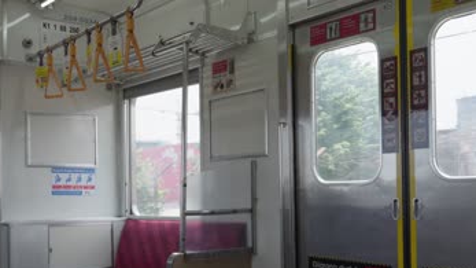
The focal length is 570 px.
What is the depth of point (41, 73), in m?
5.121
